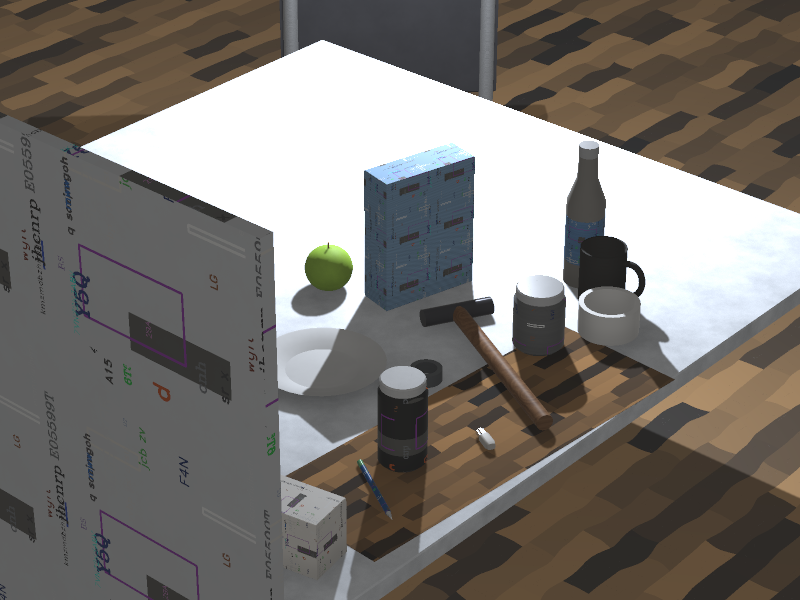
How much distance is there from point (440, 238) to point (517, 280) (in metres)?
0.158

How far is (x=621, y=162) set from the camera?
3.751 metres

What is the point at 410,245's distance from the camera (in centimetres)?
329.0

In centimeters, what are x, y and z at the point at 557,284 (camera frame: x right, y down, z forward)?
(22.8, -2.2, 319.2)

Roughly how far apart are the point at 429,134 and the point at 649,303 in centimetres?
66.6

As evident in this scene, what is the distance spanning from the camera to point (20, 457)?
2820 millimetres

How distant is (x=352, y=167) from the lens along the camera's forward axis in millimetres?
3732

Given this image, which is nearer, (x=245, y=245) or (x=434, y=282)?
(x=245, y=245)

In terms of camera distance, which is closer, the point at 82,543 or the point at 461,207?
the point at 82,543

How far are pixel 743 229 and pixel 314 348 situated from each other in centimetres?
77.5

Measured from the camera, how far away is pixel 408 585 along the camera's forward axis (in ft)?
12.601

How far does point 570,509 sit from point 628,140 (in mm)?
1548

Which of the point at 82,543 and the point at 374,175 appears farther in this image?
the point at 374,175

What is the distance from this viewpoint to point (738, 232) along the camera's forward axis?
3537 mm

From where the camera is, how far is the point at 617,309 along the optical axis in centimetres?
329.6

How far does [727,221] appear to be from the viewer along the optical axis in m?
3.569

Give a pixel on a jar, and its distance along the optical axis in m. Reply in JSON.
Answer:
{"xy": [539, 315], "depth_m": 3.167}

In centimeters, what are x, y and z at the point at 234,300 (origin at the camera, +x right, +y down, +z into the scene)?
(-18.0, 0.1, 239.4)

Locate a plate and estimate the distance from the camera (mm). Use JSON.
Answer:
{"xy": [327, 361], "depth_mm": 3188}
